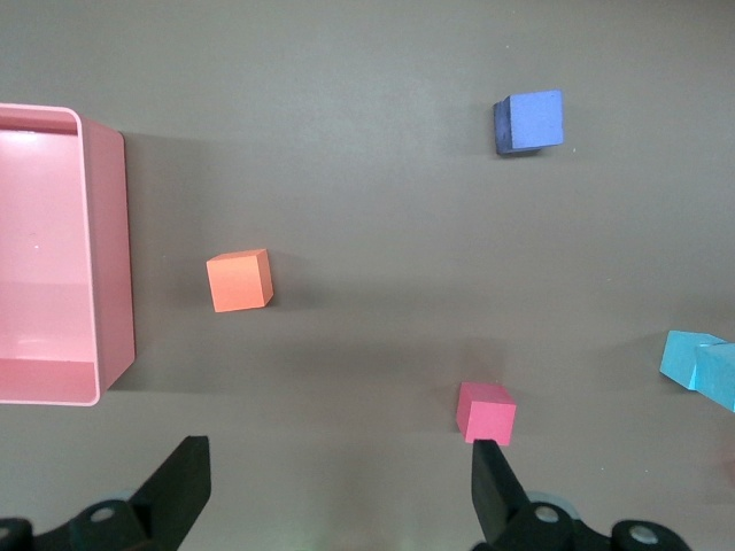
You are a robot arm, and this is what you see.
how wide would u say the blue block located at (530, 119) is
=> roughly 73 mm
